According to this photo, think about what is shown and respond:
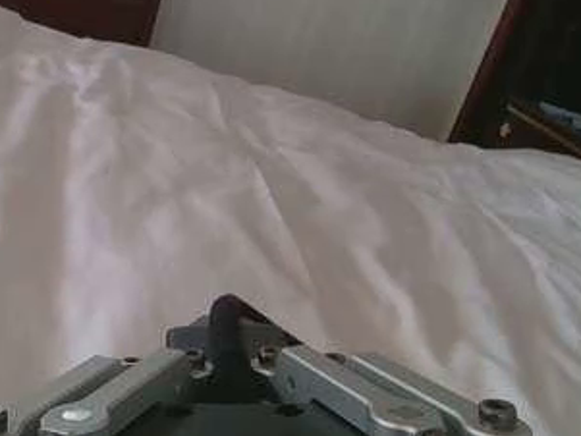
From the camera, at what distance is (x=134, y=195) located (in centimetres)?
71.5

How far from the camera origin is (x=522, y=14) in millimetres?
3372

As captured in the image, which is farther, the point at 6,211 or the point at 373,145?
the point at 373,145

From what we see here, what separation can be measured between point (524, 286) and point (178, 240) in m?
0.441

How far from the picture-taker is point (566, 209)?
1311 millimetres

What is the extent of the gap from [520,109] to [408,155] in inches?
46.46

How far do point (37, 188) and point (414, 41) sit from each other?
3.009 metres

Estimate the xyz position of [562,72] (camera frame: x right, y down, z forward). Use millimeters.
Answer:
(1167, -638, 3469)

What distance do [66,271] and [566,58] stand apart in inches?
129.03

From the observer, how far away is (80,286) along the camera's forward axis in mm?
540

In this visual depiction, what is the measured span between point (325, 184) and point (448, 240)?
160 mm

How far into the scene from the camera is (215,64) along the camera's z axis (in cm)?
329.1

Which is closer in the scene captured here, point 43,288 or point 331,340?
point 43,288

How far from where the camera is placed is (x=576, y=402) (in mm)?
665

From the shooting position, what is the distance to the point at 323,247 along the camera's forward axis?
2.521 feet

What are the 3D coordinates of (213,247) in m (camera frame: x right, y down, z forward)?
(-0.067, 0.025, 0.653)

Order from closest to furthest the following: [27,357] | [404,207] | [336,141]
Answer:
[27,357] → [404,207] → [336,141]

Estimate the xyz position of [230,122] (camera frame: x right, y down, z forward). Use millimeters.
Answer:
(-84, -133, 1058)

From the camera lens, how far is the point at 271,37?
10.847 ft

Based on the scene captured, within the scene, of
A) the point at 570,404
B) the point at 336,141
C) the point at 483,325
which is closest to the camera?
the point at 570,404

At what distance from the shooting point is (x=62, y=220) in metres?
0.625

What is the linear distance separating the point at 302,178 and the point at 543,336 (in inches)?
13.21
